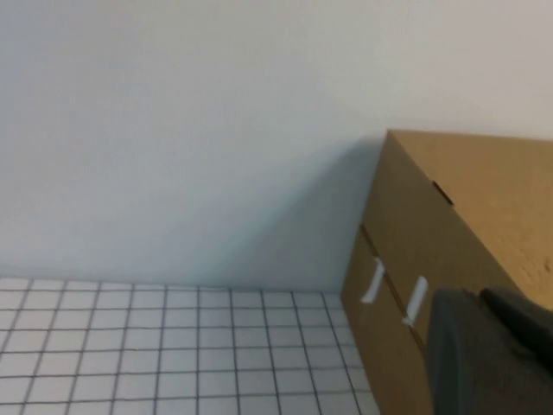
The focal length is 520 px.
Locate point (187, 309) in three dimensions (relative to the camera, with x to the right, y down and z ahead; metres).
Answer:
(-0.117, 0.135, 0.741)

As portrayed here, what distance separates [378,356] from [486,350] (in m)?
0.57

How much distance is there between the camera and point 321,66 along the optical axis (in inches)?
22.92

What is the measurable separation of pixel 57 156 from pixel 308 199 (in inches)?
12.17

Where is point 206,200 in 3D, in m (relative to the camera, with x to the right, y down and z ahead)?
(-0.083, -0.018, 0.667)

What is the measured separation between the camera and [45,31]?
0.55 meters

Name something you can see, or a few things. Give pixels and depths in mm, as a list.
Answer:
- plain pale wall (191, 130): 612 mm

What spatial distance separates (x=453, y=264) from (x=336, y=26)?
0.28m

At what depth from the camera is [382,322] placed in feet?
2.02

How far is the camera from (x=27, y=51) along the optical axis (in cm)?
55.4

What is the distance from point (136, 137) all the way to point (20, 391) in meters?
0.32

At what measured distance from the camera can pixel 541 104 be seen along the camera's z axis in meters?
0.63

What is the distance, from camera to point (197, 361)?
66.3 cm

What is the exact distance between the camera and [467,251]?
0.45 metres

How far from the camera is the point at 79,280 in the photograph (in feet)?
2.43
